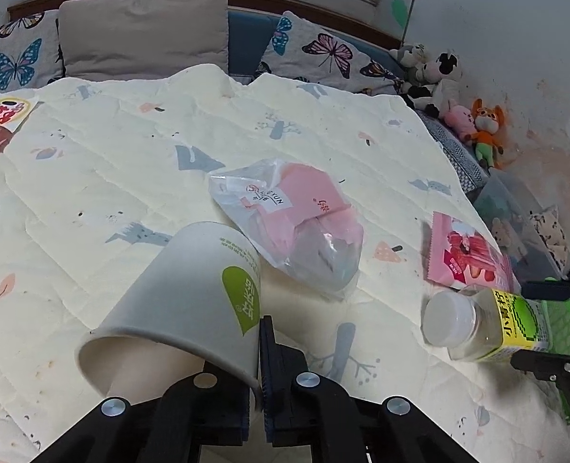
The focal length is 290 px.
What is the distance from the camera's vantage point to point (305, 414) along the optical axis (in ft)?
0.218

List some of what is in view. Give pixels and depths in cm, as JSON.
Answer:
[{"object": "quilted bed", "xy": [107, 174], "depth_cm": 20.6}]

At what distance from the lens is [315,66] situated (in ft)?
3.130

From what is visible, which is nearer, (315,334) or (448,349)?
(315,334)

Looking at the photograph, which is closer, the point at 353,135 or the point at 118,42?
the point at 353,135

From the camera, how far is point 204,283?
0.097 metres

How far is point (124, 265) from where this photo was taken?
16.1 cm

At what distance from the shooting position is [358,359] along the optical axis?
0.168m

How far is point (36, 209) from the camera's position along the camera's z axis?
0.538 ft

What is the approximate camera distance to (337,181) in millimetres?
286

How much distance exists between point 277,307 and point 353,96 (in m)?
0.409

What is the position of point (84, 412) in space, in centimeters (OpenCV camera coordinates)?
(-9.8, 9.0, 10.0)

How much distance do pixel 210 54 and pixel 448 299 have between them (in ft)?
3.219

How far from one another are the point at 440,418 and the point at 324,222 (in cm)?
16.0

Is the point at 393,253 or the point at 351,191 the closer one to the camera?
the point at 393,253

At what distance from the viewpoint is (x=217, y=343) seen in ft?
0.260

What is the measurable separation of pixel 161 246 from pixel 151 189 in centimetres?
5.6

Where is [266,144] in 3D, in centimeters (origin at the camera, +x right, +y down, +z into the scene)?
(-1.8, -8.9, 29.3)
